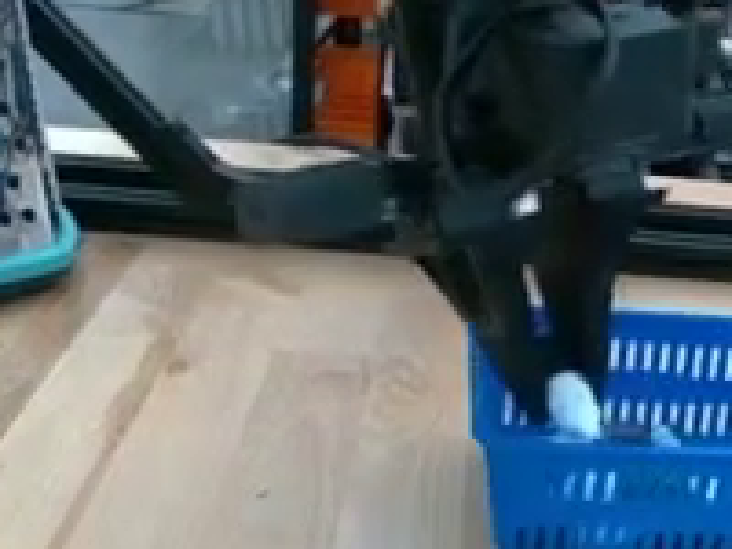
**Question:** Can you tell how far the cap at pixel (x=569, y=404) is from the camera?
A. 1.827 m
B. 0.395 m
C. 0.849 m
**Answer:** B

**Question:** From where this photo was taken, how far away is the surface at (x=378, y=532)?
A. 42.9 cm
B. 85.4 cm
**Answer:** A

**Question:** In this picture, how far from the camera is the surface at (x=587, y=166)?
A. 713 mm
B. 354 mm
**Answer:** B

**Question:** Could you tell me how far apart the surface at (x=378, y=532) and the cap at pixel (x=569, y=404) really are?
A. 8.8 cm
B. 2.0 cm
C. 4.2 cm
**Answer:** A

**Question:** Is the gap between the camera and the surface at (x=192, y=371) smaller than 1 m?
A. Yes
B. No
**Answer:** A

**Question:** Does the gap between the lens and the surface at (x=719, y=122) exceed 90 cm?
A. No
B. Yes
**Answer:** A

